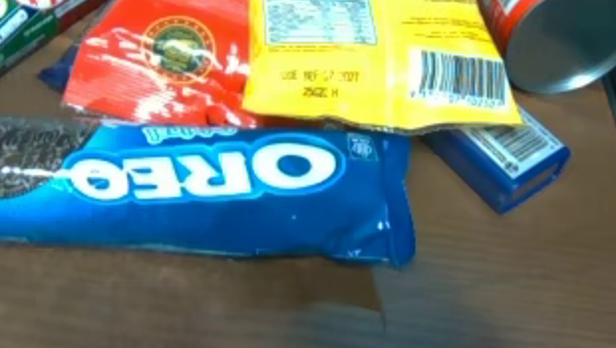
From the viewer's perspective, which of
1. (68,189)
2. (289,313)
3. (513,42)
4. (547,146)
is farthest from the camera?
(513,42)

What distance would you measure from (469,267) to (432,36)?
92mm

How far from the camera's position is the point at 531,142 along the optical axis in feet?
0.872

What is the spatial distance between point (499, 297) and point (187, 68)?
6.03 inches

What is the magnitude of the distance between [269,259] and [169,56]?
91mm

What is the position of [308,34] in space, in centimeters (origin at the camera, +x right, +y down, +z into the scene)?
(0.1, -5.2, 24.5)

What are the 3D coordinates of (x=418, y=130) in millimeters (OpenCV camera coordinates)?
(42, -16, 244)

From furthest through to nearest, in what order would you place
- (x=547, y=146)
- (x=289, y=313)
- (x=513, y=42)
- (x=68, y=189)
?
(x=513, y=42), (x=547, y=146), (x=289, y=313), (x=68, y=189)

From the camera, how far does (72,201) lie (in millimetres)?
213

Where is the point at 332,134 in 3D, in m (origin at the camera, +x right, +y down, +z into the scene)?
(0.010, -0.014, 0.238)

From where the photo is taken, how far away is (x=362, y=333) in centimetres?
23.0

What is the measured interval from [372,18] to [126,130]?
0.102m

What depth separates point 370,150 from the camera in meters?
0.237

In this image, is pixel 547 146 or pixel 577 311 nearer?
pixel 577 311

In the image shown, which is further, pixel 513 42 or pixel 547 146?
pixel 513 42

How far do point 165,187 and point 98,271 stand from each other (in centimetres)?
4.7

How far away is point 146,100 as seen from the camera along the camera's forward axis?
262mm

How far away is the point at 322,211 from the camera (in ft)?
0.736

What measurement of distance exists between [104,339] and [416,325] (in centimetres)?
10.9

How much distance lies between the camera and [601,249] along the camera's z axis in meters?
0.263

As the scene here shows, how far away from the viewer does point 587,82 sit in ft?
1.050

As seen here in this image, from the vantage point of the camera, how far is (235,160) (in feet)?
0.733

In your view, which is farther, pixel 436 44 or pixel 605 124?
pixel 605 124
